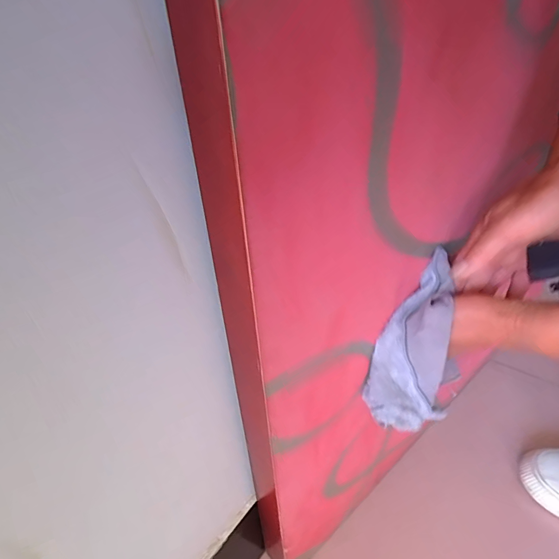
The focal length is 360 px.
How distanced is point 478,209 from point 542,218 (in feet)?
0.337

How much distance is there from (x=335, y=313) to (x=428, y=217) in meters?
0.124

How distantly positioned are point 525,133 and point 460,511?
53.0 cm

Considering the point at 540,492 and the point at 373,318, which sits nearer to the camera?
the point at 373,318

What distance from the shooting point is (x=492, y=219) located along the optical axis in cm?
29.9

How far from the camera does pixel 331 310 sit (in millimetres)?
271

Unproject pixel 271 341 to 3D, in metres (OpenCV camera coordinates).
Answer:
(-0.005, 0.040, 0.237)

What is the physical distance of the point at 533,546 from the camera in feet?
1.698

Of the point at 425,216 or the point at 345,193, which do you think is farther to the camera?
the point at 425,216

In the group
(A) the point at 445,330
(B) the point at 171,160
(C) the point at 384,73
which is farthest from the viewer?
(B) the point at 171,160

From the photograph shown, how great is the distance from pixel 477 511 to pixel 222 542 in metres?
0.408

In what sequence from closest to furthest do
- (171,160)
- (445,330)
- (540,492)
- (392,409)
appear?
(445,330) → (392,409) → (171,160) → (540,492)

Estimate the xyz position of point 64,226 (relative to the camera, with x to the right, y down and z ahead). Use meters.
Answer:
(-0.280, -0.068, 0.473)

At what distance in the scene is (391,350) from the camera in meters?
0.332

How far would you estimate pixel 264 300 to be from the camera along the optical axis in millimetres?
218

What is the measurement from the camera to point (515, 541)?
0.523 m

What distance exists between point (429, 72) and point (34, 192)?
473mm

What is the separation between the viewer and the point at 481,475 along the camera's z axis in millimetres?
577

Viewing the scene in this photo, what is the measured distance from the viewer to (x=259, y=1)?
0.148 metres

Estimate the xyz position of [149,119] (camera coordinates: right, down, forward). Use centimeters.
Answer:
(-12.2, -15.1, 34.4)

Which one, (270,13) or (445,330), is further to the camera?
(445,330)

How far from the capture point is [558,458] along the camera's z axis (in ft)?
1.687

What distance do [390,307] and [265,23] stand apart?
24.9 centimetres
